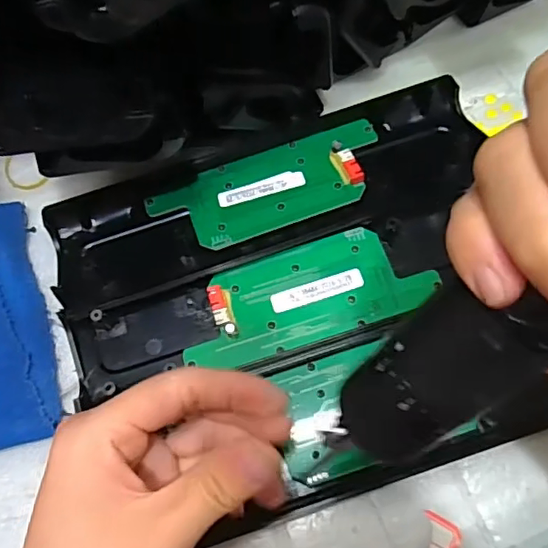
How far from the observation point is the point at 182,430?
0.230 meters

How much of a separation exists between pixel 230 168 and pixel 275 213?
0.143 feet

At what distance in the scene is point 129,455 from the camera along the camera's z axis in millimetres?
196

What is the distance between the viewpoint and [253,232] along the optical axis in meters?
0.294

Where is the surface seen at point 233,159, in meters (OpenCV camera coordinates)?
(-0.024, -0.067, 0.321)

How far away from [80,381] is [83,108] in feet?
0.442

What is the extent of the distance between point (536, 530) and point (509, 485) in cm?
2.2

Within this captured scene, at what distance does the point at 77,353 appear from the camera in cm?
28.3

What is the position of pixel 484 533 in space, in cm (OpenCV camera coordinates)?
(9.8, 12.1, 25.5)

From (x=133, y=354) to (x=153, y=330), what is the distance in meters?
0.016

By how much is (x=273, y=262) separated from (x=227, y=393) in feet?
0.319

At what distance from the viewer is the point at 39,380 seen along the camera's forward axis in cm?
28.3

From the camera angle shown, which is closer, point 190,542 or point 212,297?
point 190,542

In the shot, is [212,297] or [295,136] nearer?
[212,297]

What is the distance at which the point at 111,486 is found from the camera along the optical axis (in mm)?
187

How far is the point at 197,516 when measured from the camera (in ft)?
0.608

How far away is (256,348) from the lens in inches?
10.94

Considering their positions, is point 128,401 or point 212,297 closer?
point 128,401

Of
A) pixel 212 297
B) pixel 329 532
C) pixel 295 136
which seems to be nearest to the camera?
pixel 329 532

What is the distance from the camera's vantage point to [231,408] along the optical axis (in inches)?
8.60

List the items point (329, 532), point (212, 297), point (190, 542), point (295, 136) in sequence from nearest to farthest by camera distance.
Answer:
1. point (190, 542)
2. point (329, 532)
3. point (212, 297)
4. point (295, 136)

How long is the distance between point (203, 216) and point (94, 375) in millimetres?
101

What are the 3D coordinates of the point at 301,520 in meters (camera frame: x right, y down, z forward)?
(0.013, 0.116, 0.257)
